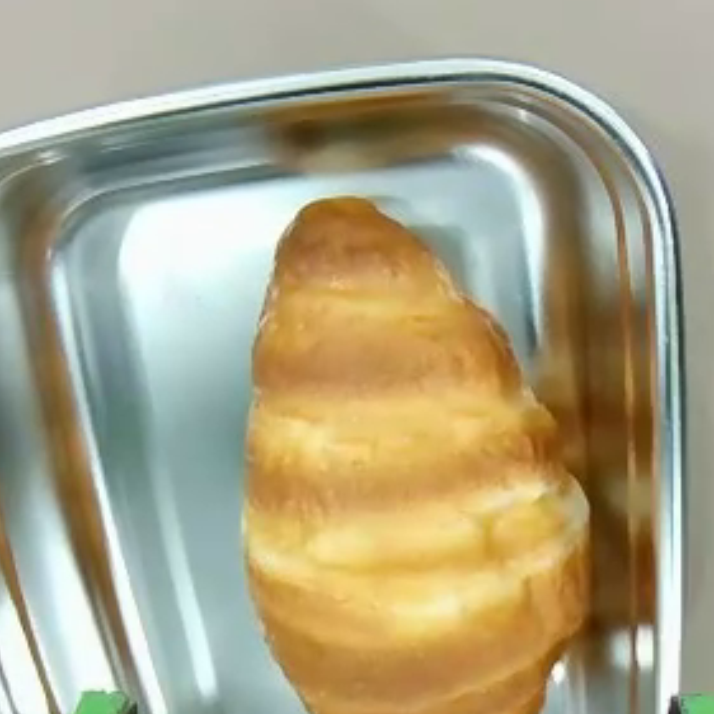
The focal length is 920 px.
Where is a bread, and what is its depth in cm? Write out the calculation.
Location: (415, 514)
Edge pixels: (245, 520), (588, 520)
Span in pixels = 588 - 245 = 343 px
Real span ≈ 6.3 cm
Depth = focal length × real span / span in pixels = 920 × 6.3 / 343 = 16.9 cm
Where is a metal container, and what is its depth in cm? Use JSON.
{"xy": [77, 270], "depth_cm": 18.3}
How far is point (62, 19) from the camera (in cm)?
17.0
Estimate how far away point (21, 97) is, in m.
0.176
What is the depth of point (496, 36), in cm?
17.2
